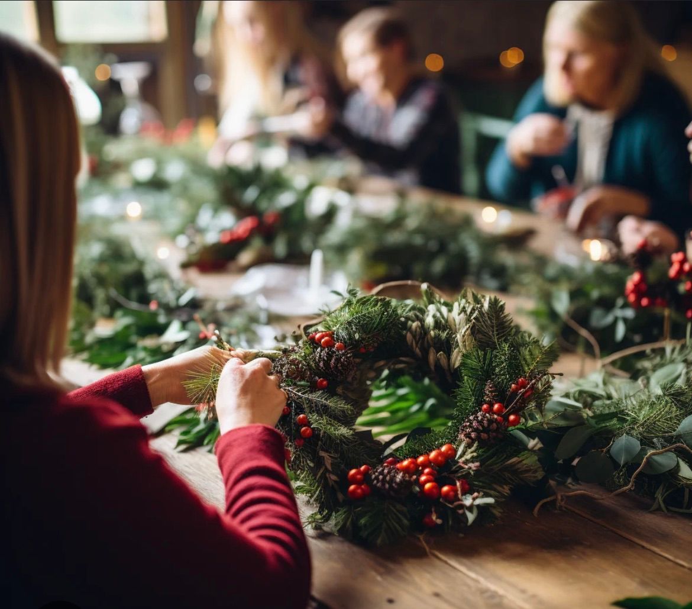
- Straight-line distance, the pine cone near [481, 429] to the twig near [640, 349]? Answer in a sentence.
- distance from the pine cone near [481, 429] to the twig near [640, 349] is roughly 0.41 m
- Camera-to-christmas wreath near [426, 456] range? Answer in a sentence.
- In camera coordinates, the christmas wreath near [426, 456] has a depth of 1.28 m.
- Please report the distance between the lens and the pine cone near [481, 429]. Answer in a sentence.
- The camera sees the pine cone near [481, 429] at a depth of 1.29 m.
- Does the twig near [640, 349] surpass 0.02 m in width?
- no
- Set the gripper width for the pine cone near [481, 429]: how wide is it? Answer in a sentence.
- The real width of the pine cone near [481, 429] is roughly 0.04 m.
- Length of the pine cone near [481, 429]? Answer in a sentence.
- The longest measurement of the pine cone near [481, 429] is around 0.05 m.
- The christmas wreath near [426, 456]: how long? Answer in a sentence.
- End to end, the christmas wreath near [426, 456] spans about 0.41 m.
